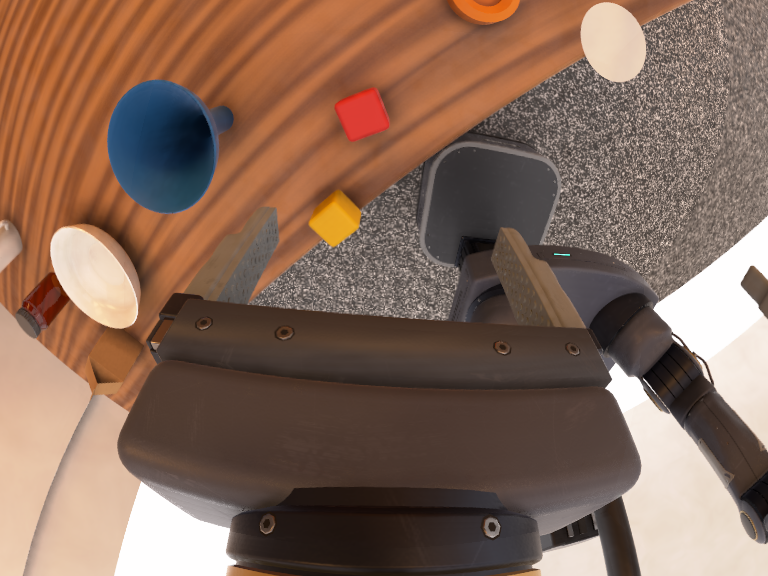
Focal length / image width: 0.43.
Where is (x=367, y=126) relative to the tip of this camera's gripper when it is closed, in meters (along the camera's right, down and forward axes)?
(-0.018, -0.125, 0.126)

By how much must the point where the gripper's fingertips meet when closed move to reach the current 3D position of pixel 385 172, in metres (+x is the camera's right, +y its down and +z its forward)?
(0.000, -0.103, 0.198)

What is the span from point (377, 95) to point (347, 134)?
0.048 metres

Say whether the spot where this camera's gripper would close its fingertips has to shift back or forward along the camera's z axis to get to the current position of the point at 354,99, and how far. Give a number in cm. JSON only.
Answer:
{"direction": "forward", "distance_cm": 11.0}

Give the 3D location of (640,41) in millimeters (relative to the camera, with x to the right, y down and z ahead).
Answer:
(303, -292, 228)

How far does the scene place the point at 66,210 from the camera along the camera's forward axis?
368 millimetres

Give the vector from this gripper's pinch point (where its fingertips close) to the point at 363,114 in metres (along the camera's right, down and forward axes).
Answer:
(-0.021, -0.135, 0.118)

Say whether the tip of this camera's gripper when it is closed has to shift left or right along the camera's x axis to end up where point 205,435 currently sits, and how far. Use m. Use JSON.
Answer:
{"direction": "left", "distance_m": 0.034}

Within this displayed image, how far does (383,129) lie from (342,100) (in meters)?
0.048

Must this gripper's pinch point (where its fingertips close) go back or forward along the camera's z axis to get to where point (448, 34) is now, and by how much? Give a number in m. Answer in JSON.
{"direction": "forward", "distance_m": 0.099}

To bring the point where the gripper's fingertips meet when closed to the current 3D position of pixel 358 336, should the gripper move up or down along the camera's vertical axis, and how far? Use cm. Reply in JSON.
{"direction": "down", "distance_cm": 3.8}

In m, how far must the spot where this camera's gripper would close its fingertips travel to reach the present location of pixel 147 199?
0.242

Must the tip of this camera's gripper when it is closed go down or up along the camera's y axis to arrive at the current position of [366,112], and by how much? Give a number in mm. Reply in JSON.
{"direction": "up", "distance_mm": 136}

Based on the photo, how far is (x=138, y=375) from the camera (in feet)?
2.108

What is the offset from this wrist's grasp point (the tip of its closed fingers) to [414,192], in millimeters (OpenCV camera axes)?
(121, -360, 1139)

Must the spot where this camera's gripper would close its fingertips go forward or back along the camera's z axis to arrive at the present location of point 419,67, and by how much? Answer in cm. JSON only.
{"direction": "forward", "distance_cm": 12.3}

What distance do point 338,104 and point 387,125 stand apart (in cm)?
5.1

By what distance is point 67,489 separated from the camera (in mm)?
666

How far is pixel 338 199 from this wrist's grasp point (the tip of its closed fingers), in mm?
207

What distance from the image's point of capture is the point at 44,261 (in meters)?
0.430
